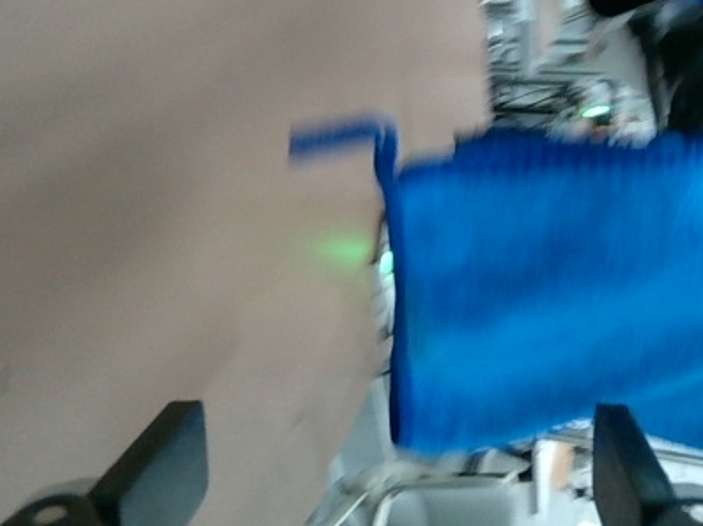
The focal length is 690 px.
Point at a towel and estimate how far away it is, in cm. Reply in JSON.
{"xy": [595, 298], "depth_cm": 21.1}
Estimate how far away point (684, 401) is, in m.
0.21
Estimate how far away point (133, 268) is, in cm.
58.2
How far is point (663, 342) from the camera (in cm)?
21.3
